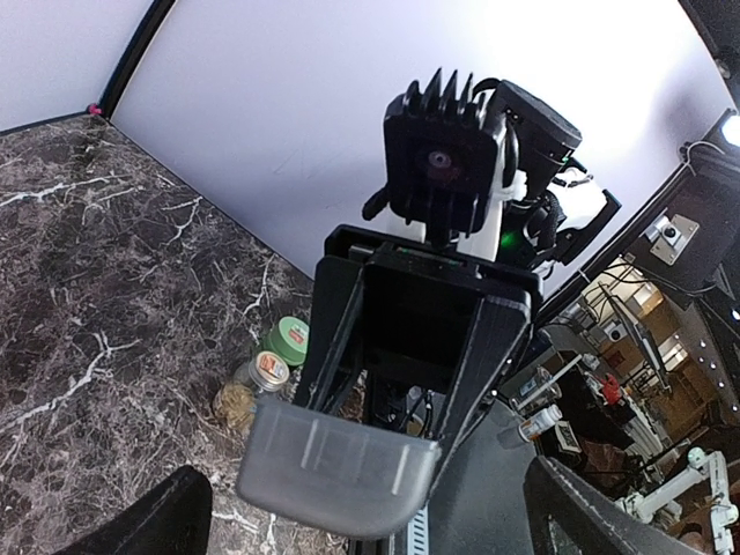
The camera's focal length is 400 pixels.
<question>Suppose the photo fades out column by column, beginning on the right. Is the jar gone before the middle of the picture?</question>
<answer>No</answer>
<question>Stitching this image onto the right end of a panorama, would the jar sit nearer the stitch line than the far edge?</question>
<answer>Yes</answer>
